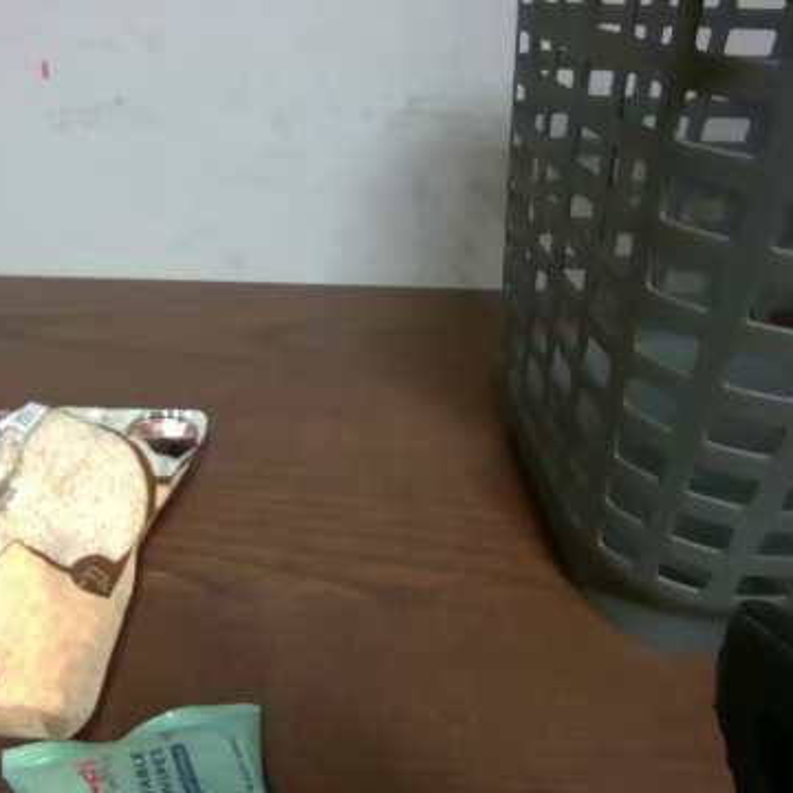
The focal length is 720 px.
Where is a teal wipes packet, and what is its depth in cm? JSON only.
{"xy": [190, 752], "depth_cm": 22.6}
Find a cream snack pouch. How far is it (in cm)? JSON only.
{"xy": [14, 553], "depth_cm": 30.9}
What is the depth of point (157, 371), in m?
0.49
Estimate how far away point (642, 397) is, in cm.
26.0
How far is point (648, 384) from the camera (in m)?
0.25
